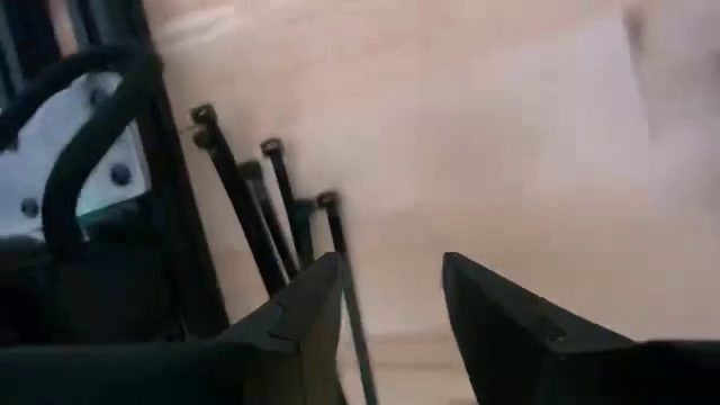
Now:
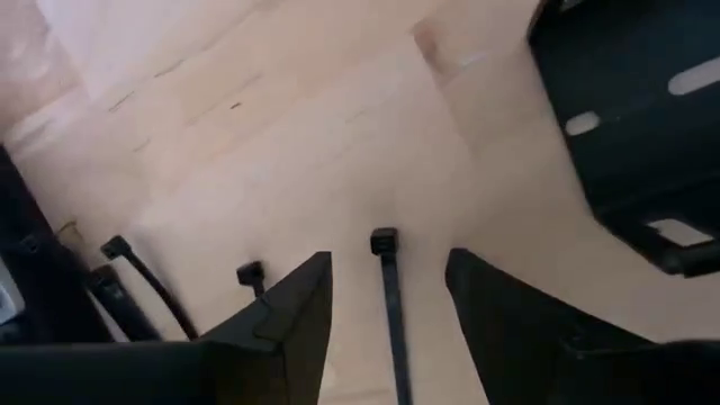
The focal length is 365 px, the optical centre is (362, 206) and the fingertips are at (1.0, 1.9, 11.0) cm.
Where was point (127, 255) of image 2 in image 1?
[275, 161]
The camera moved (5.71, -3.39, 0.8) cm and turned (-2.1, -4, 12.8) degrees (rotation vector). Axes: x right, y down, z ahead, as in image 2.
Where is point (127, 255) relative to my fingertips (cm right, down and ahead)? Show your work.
In image 1: (275, 161)
Lens distortion: small
Without the rotation = (275, 161) rotated by (2.1, 4, -12.8) degrees = (292, 166)
Parallax in x = 292 - 127 = 165 px
Pixels from centre = 292 - 362 = -70 px
Depth = (focal length * move right - pixels from centre * move ahead) / parallax = (365 * 5.71 - (-70) * 0.8) / 165 = (2084.15 - (-56)) / 165 = 2140.15 / 165 = 13.0 cm
Right of the camera = (x - centre x) * depth / focal length = (127 - 362) * 13.0 / 365 = -8.4 cm
Down from the camera = (y - centre y) * depth / focal length = (255 - 206) * 13.0 / 365 = 1.7 cm
Offset = (right, down, depth) - fingertips = (-8.4, 1.7, 13.0) - (1.0, 1.9, 11.0) = (-9.4, -0.2, 2.0) cm
Between the fingers? no
